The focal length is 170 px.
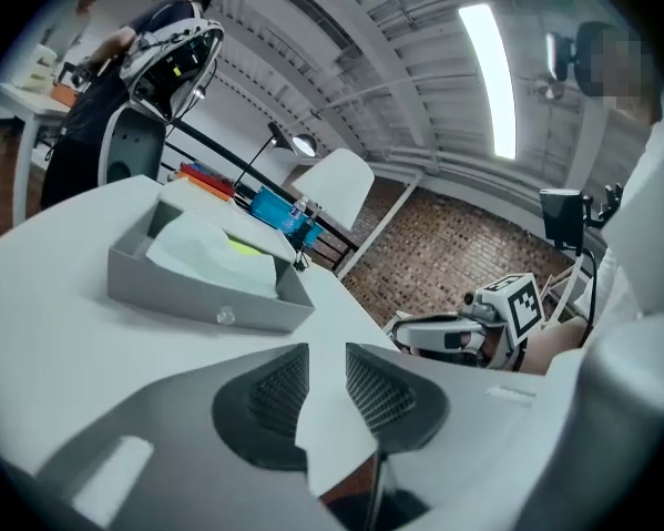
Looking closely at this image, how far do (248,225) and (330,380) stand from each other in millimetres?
299

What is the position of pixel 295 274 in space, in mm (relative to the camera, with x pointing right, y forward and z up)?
(-63, 286, -16)

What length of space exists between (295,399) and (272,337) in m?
0.129

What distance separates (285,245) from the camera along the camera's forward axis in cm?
33.7

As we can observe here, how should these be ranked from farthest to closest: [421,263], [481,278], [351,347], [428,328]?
[421,263] → [481,278] → [428,328] → [351,347]

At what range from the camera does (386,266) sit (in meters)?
2.223

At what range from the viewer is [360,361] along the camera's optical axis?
0.094 metres

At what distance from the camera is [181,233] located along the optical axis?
0.117 metres

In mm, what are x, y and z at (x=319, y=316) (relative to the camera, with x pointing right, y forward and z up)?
(-26, 356, -111)

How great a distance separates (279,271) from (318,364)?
0.566ft

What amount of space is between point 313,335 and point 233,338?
147 millimetres

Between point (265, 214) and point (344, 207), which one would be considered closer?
point (344, 207)

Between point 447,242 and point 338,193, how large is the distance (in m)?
2.000

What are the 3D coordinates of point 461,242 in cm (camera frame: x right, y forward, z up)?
(155.2, 172.6, 27.4)

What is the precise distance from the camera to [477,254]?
5.191 ft

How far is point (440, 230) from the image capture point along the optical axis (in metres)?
1.930

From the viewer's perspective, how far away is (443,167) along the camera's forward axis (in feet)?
6.051

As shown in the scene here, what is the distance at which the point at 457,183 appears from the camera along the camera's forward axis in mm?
1930

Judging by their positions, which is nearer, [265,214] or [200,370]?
[200,370]

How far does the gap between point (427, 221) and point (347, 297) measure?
2.038 meters

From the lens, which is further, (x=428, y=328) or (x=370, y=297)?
(x=370, y=297)

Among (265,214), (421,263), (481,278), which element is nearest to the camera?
(265,214)

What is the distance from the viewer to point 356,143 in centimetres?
312.5
